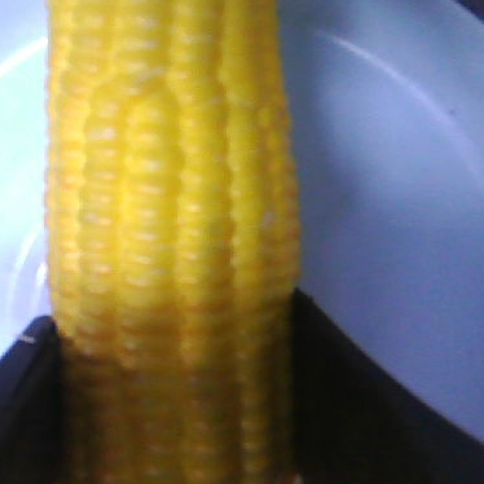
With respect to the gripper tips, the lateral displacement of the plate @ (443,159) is 54 mm right.
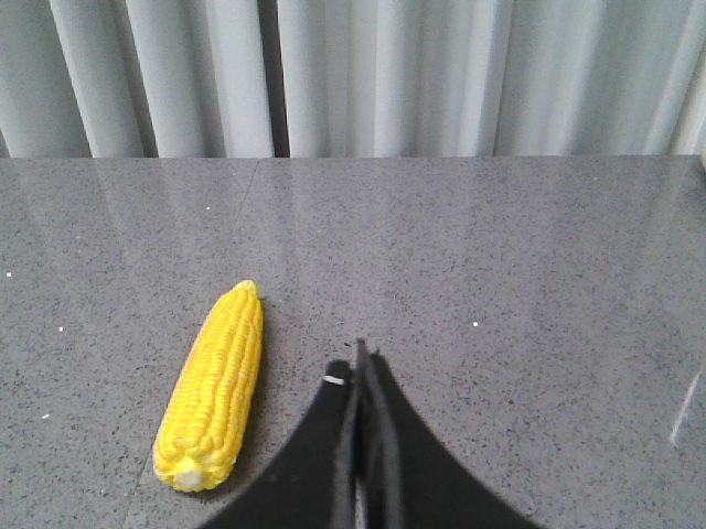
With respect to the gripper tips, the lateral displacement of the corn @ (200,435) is 86 mm left.
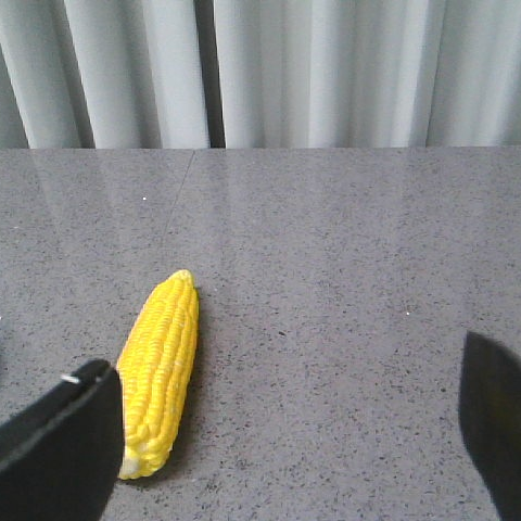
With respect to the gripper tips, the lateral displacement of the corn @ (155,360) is 85 mm left.
